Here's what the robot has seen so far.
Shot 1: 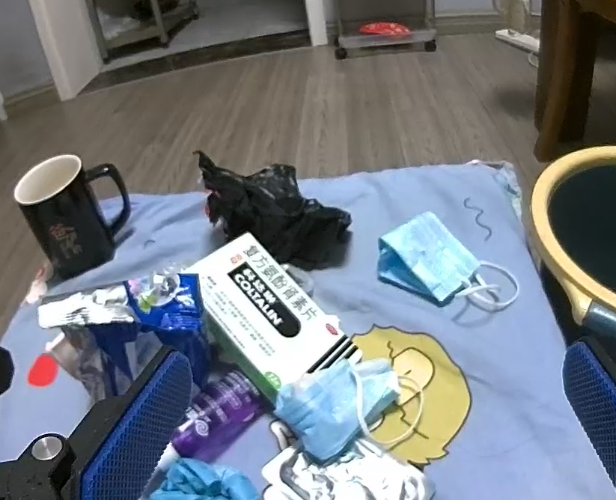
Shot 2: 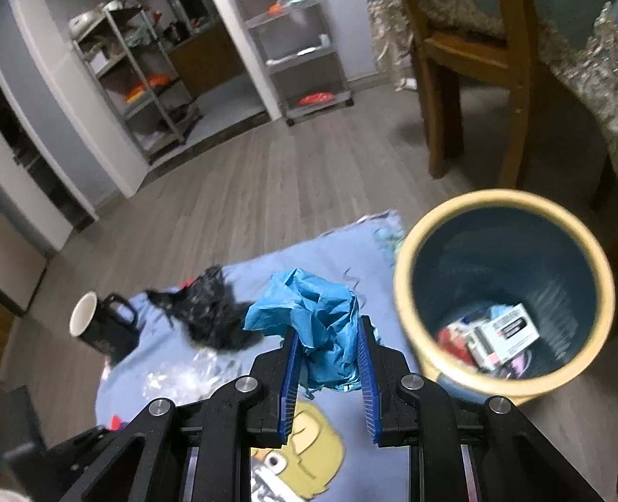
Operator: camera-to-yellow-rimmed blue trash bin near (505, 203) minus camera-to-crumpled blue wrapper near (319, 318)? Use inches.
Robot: 7.6 inches
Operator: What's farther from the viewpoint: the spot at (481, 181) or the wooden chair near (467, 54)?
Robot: the spot at (481, 181)
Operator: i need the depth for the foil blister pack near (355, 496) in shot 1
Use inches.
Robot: 10.0 inches
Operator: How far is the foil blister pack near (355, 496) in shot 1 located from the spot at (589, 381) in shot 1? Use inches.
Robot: 8.2 inches
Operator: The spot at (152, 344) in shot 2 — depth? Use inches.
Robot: 16.0 inches
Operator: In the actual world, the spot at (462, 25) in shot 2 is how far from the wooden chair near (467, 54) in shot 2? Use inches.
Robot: 3.8 inches
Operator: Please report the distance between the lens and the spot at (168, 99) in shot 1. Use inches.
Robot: 57.2 inches
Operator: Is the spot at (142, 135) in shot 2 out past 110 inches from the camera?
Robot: no
